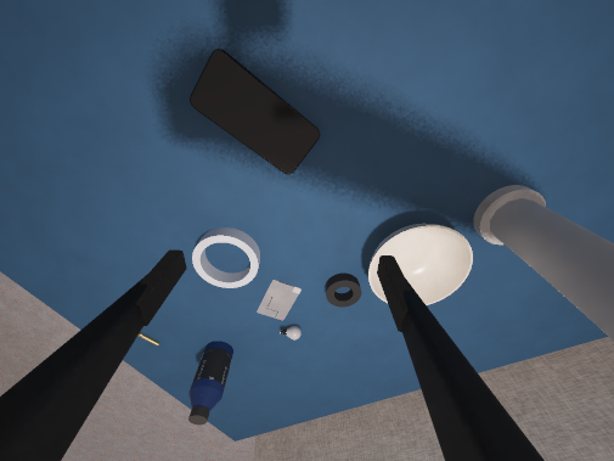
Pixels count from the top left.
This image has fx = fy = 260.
(1) How far is the bowl at (426, 260) located from the bottle at (209, 380) (inches)? Use a full sentence.
Solution: As the crow flies, the bowl at (426, 260) to the bottle at (209, 380) is 16.6 inches.
(2) the depth at the bottle at (209, 380) (inches)? Use a full sentence.
Solution: From the viewpoint of this photo, the bottle at (209, 380) is 18.1 inches away.
(3) Tell me the distance from the camera to the spot at (539, 180). Answer in inches. Use a full sentence.
Solution: The z-distance from the camera to the spot at (539, 180) is 14.6 inches.
(4) which is nearer, the phone at (253, 112) or the bulb at (292, 332)
Use a full sentence.
Solution: When the phone at (253, 112) and the bulb at (292, 332) are compared by distance to the camera, the closer is the phone.
(5) From where this photo was taken, how far away is the bowl at (426, 260) (inches)? Use a full sentence.
Solution: The distance from the camera to the bowl at (426, 260) is 17.0 inches.
